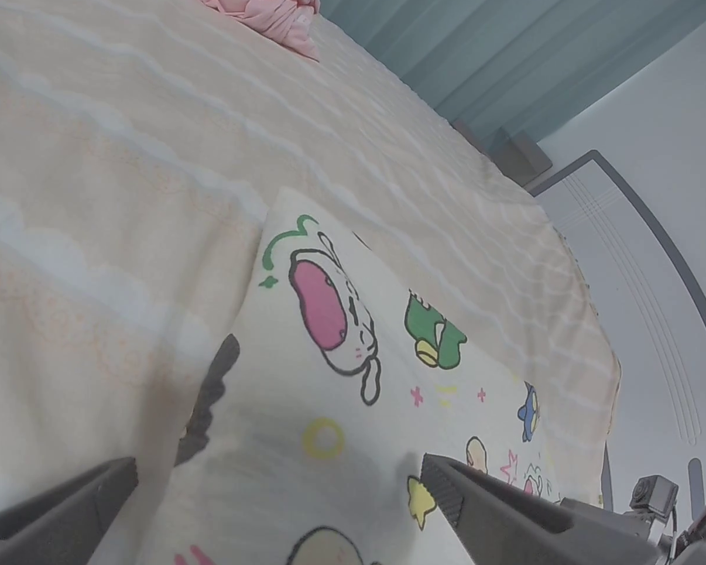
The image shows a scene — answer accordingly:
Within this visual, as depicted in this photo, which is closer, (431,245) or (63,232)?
(63,232)

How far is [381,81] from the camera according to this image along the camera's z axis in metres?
0.68

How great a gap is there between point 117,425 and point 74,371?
22mm

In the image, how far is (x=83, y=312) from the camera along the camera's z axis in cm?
7.2

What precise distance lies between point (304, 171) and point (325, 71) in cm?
30.8

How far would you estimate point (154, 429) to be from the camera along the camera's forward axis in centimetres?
7.2

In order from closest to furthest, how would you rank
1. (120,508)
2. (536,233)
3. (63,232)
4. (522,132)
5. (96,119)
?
(120,508) < (63,232) < (96,119) < (536,233) < (522,132)

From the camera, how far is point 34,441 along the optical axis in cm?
4.5

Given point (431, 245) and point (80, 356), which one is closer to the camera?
point (80, 356)

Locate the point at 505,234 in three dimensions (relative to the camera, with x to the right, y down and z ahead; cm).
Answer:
(31.8, -10.1, 62.0)

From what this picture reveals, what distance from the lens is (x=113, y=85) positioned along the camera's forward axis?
0.12 meters

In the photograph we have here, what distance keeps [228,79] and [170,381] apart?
0.24 metres

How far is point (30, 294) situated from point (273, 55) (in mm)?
366

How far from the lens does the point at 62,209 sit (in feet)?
0.26

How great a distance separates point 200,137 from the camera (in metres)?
0.15

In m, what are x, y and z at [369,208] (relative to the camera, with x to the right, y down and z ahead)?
(0.014, -0.059, 0.244)

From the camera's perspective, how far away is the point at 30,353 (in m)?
0.05

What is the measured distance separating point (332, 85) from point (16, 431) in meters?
0.46

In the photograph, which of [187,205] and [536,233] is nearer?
[187,205]

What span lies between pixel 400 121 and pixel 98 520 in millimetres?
608

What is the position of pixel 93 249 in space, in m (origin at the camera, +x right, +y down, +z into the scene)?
(-0.091, -0.014, 0.083)

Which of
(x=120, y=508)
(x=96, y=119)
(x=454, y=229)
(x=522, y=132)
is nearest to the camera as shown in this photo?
(x=120, y=508)

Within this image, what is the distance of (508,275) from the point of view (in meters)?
0.49
